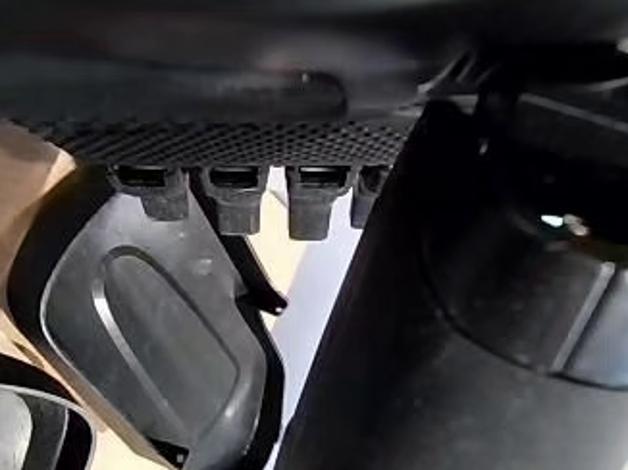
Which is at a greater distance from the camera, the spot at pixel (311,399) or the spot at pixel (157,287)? The spot at pixel (157,287)
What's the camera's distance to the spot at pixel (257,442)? Approximately 47.3 centimeters
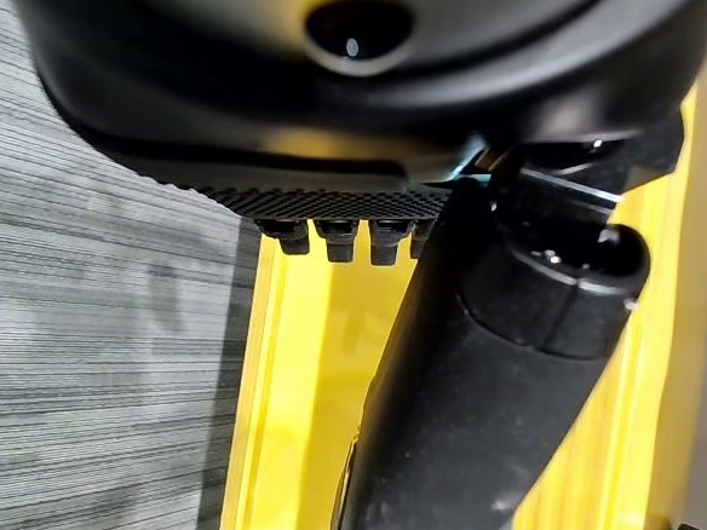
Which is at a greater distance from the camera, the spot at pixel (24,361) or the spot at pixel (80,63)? The spot at pixel (24,361)
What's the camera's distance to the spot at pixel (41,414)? Approximately 50.6 centimeters
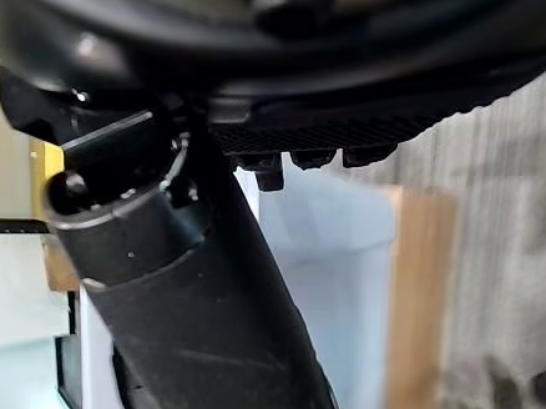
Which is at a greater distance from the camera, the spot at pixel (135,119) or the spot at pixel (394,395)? The spot at pixel (394,395)
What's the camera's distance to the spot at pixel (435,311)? Approximately 62.3 centimeters
